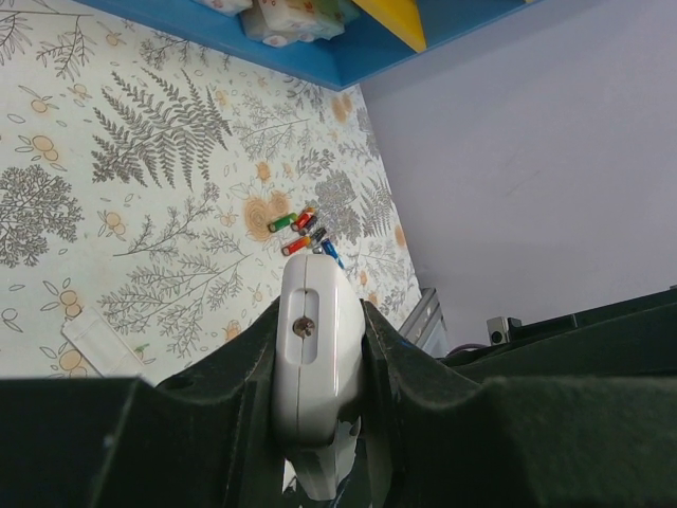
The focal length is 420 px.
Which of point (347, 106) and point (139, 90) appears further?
point (347, 106)

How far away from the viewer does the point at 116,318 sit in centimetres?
27.0

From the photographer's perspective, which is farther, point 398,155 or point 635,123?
point 398,155

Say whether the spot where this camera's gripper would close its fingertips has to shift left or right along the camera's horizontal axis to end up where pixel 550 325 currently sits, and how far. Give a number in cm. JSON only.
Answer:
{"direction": "right", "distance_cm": 10.5}

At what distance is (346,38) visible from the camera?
1.925 feet

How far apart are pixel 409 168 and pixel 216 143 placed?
0.454 metres

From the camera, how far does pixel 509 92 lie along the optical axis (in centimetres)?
64.8

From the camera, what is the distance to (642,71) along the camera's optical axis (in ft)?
1.860

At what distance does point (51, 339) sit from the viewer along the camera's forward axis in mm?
235

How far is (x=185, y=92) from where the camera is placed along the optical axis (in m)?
0.359

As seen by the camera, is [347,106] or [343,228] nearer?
[343,228]

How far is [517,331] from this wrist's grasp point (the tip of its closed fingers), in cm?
10.9

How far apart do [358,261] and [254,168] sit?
21.6 centimetres

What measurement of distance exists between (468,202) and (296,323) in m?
0.689

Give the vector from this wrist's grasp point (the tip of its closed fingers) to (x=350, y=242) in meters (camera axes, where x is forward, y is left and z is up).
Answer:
(0.418, -0.029, 0.038)

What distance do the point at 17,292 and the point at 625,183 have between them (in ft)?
2.429

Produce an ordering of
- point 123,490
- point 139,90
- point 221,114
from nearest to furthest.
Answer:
point 123,490
point 139,90
point 221,114

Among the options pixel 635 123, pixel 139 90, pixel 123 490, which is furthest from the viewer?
pixel 635 123

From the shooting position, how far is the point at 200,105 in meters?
0.371

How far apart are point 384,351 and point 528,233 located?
0.690 meters

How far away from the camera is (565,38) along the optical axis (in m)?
0.594

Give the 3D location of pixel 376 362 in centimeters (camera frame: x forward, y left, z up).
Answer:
(8.8, -1.0, -2.2)

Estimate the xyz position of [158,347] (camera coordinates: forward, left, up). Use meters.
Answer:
(0.292, 0.122, -0.063)

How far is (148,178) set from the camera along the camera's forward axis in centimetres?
31.1

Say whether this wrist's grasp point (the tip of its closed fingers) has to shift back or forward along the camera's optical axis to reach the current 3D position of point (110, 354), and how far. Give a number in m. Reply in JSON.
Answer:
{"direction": "forward", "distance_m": 0.110}

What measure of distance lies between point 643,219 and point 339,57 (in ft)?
1.693

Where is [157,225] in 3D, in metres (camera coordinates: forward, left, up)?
(0.310, 0.130, 0.024)
